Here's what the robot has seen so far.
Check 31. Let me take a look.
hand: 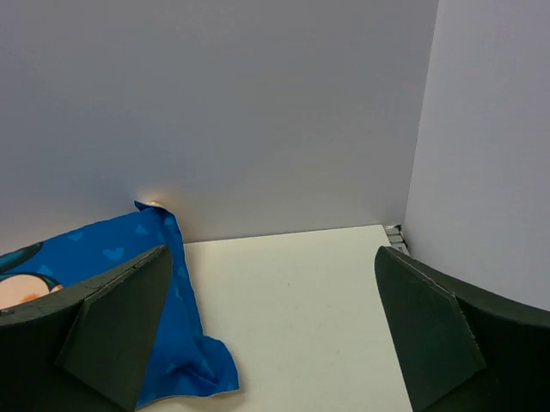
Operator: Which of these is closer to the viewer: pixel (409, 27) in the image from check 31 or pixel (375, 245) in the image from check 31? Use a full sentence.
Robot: Measured from the camera, the closer of pixel (409, 27) in the image from check 31 and pixel (375, 245) in the image from check 31 is pixel (409, 27) in the image from check 31.
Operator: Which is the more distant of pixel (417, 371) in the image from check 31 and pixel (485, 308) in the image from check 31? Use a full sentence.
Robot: Of the pair pixel (417, 371) in the image from check 31 and pixel (485, 308) in the image from check 31, the one farther out is pixel (417, 371) in the image from check 31.
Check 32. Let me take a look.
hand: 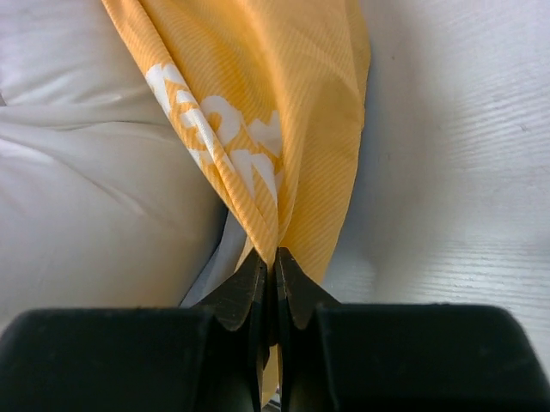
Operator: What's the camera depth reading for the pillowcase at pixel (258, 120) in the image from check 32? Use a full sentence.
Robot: The z-distance from the camera to the pillowcase at pixel (258, 120) in the image from check 32 is 15.9cm.
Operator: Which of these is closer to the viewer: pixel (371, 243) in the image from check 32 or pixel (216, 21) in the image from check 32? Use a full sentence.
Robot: The nearer to the camera, of pixel (371, 243) in the image from check 32 and pixel (216, 21) in the image from check 32, is pixel (216, 21) in the image from check 32.
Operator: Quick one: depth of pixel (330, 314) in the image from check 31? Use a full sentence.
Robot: Pixel (330, 314) in the image from check 31 sits 68.7cm from the camera.
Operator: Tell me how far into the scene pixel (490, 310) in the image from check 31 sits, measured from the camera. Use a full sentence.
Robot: The estimated depth of pixel (490, 310) in the image from check 31 from the camera is 7.4cm.
